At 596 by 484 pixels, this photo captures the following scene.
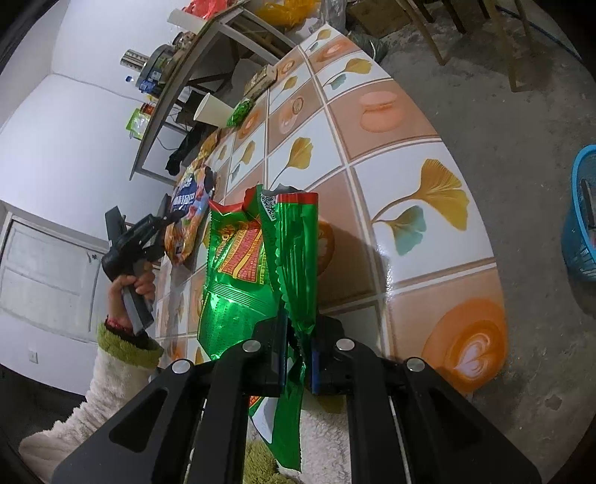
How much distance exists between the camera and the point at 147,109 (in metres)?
1.018

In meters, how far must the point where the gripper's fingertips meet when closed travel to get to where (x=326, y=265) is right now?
0.040

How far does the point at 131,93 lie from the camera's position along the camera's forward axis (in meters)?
1.682

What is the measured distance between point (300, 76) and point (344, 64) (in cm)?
9.8

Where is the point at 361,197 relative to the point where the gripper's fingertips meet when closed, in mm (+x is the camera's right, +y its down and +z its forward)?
(43, -70, 20)

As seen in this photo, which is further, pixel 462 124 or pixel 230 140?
pixel 462 124

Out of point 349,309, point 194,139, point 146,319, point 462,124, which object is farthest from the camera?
point 194,139

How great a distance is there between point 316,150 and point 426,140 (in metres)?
0.101

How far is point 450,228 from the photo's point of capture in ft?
0.369

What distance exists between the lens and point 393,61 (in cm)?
77.7

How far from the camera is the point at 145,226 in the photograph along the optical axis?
323 mm

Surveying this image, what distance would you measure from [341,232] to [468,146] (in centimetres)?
65.5

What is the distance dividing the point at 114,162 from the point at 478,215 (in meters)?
2.460

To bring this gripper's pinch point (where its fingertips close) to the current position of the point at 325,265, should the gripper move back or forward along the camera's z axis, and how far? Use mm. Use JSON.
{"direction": "forward", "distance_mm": 26}

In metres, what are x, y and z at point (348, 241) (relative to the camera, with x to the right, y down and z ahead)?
(0.034, -0.003, 0.147)

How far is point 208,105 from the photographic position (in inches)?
16.30

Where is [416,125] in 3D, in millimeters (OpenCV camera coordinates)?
(95, -96, 145)

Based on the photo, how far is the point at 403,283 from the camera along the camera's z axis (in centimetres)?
11.4

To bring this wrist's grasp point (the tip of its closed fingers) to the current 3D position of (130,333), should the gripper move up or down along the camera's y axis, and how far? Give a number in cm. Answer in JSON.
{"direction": "down", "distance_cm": 12.0}

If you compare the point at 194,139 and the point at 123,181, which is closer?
the point at 194,139

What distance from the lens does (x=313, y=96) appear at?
0.239 meters

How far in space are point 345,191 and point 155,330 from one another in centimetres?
55.9

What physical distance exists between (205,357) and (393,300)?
0.788ft

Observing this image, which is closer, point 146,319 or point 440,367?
point 440,367

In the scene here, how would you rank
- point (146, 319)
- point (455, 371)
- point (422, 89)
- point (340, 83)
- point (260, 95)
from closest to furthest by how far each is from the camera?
1. point (455, 371)
2. point (340, 83)
3. point (146, 319)
4. point (260, 95)
5. point (422, 89)

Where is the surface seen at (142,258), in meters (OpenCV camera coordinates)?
(-0.273, 0.021, 0.342)

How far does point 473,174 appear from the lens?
47.6cm
